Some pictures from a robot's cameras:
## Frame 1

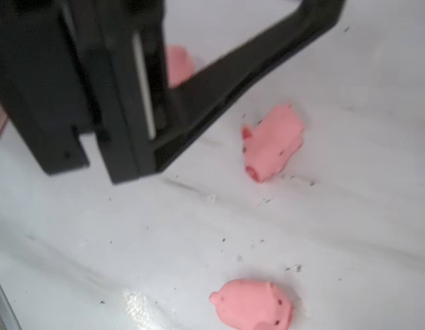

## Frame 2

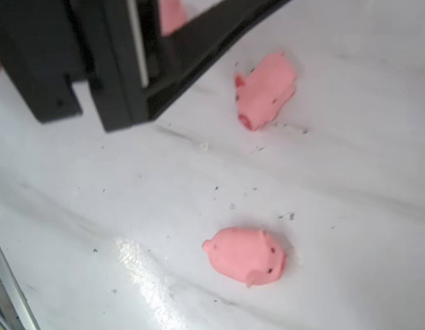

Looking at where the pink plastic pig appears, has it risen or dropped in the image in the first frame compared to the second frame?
dropped
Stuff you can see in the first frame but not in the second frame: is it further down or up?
up
